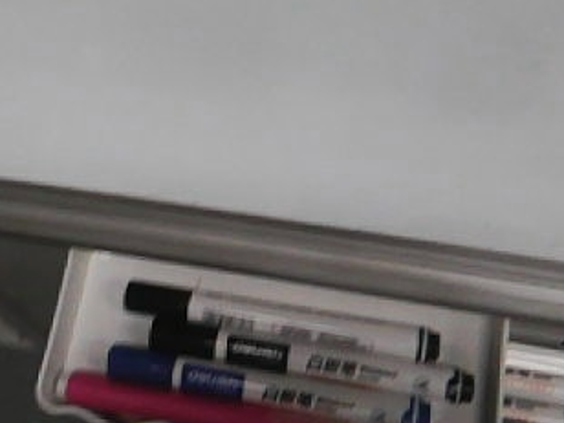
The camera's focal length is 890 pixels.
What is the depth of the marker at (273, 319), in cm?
40.5
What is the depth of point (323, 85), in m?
0.237
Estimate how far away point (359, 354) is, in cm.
39.5
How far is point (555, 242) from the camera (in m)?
0.241
